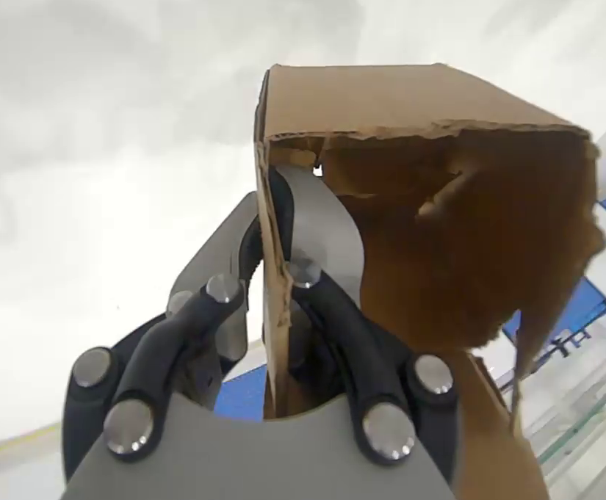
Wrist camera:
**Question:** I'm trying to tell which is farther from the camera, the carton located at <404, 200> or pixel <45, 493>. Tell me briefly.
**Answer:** Pixel <45, 493> is farther.

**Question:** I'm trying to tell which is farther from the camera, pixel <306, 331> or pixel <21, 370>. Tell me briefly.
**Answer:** Pixel <21, 370> is farther.

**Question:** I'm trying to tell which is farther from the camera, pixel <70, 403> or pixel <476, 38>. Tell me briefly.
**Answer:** Pixel <476, 38> is farther.

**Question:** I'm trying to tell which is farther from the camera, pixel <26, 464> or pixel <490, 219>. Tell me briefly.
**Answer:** Pixel <26, 464> is farther.

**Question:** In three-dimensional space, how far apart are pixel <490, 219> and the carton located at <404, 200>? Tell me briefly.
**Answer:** Around 4.4 centimeters, point to point.

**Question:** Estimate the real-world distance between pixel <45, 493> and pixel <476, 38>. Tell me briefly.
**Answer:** The distance is about 338.1 centimeters.

